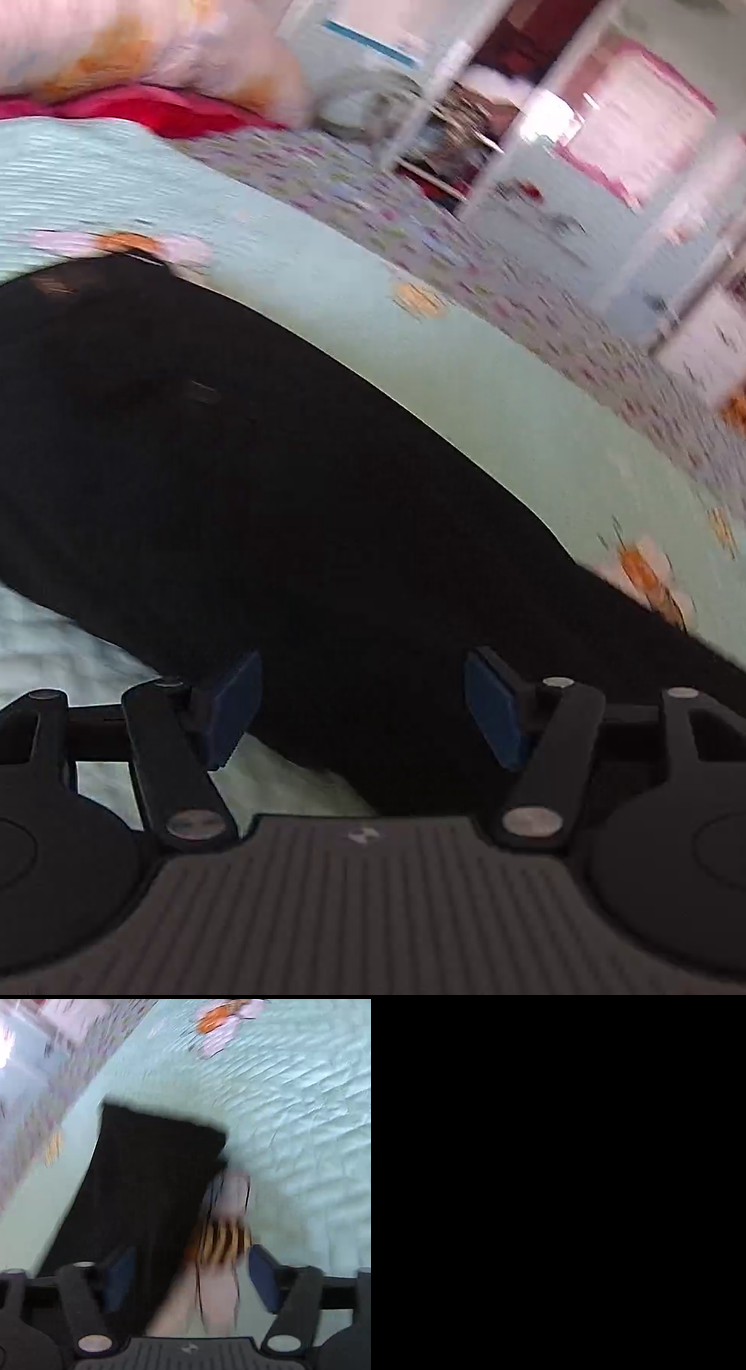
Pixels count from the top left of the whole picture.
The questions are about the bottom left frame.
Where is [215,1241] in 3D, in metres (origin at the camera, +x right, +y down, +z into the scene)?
(0.018, 0.036, 0.198)

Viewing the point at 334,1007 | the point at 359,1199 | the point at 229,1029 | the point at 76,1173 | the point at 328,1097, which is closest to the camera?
the point at 359,1199

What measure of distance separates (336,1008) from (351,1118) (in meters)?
0.14

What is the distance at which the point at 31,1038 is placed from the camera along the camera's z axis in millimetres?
1857

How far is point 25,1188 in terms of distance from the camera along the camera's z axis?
0.60 m

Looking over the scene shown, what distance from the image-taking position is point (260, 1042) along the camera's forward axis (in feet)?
0.96

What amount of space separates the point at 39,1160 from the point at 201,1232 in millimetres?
558

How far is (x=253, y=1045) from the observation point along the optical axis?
0.989ft

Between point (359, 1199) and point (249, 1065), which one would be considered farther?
point (249, 1065)

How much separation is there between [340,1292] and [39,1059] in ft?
7.60

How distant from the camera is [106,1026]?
3.489ft

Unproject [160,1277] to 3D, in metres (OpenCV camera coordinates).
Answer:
(-0.016, 0.060, 0.200)

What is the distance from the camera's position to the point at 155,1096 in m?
0.39

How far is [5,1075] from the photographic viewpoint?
6.091ft

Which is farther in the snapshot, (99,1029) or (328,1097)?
(99,1029)

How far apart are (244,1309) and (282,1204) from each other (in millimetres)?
64

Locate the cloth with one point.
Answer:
[147,1186]

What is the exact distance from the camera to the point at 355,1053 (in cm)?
20.0
